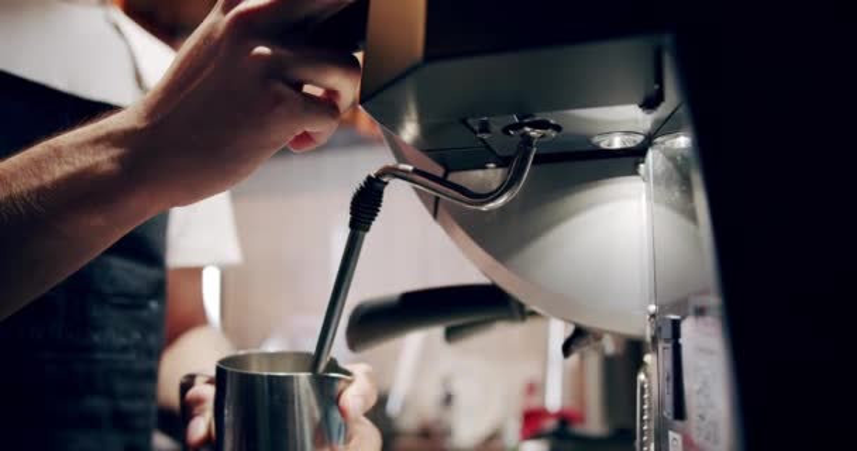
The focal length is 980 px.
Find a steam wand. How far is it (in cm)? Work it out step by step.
Location: (433, 186)
Endpoints: (315, 355), (551, 121)
Size in the image = √((551 - 315)² + (355 - 121)²) = 332 px
Actual size ≈ 20.0 cm
Depth = focal length × actual size / size in the image = 980 × 20.0 / 332 = 59.0 cm
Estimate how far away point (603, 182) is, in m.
0.664
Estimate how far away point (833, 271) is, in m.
0.436
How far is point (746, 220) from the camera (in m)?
0.437
